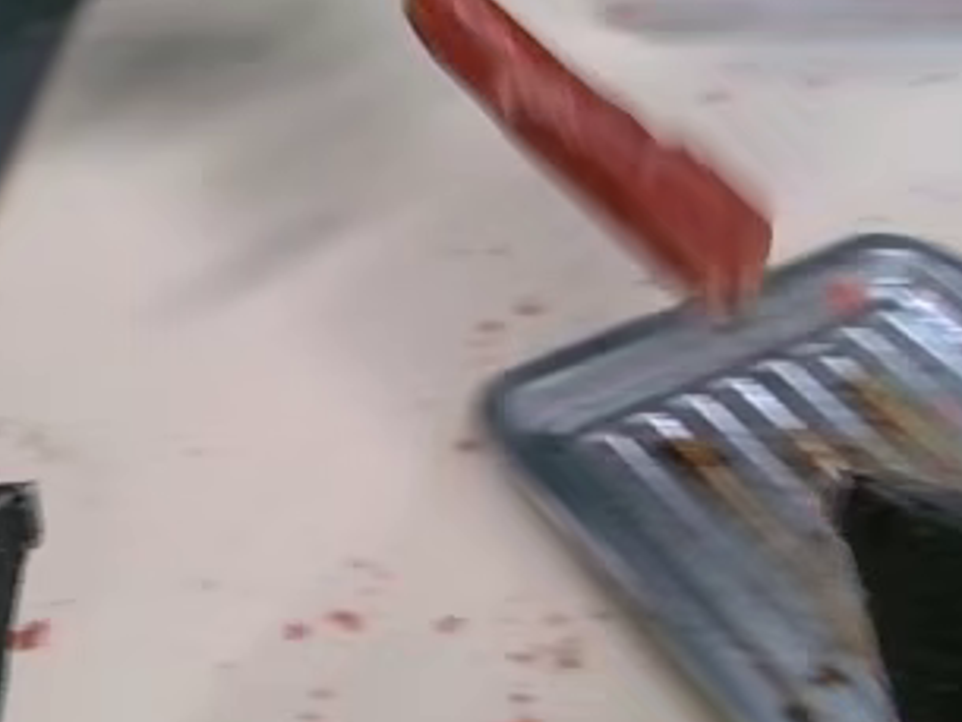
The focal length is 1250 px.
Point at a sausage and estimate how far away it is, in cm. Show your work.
Pixel: (581, 130)
Opposite edges: (549, 171), (613, 101)
Size in pixels = sqrt((613 - 549)^2 + (171 - 101)^2) = 95 px
Real size ≈ 1.8 cm
Depth = focal length * real size / size in pixels = 1250 * 1.8 / 95 = 23.7 cm
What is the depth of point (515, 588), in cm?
24.6
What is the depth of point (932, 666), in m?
0.09
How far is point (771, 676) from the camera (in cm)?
22.7
